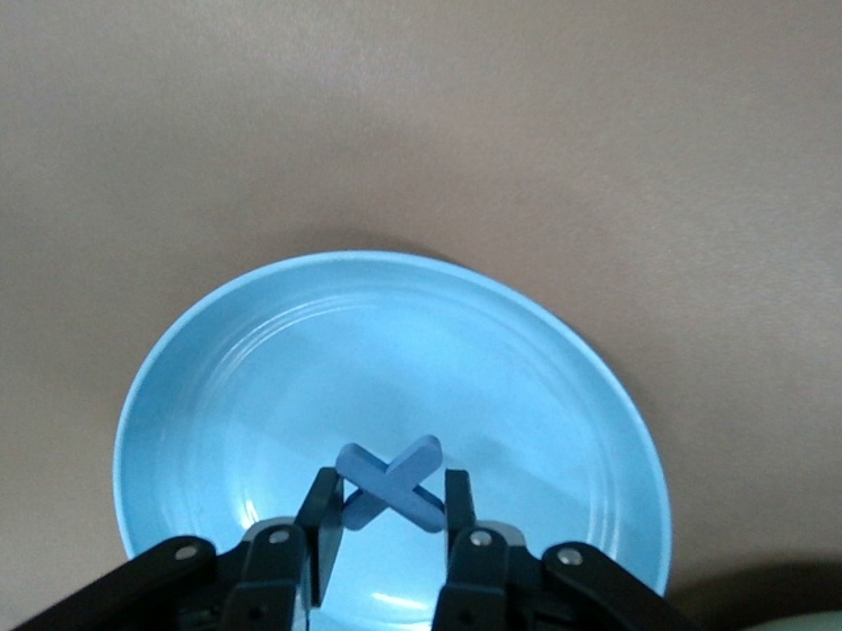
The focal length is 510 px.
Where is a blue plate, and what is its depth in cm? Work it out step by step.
Location: (317, 354)
Edges: (129, 394), (646, 430)
Size in pixels = sqrt((646 - 129)^2 + (430 - 394)^2) = 518 px
Actual size: about 17.4 cm
Distance = focal length * actual size / size in pixels = 510 * 17.4 / 518 = 17.1 cm
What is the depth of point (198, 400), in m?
0.195
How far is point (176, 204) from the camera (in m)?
0.191
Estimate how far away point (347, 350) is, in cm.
18.7
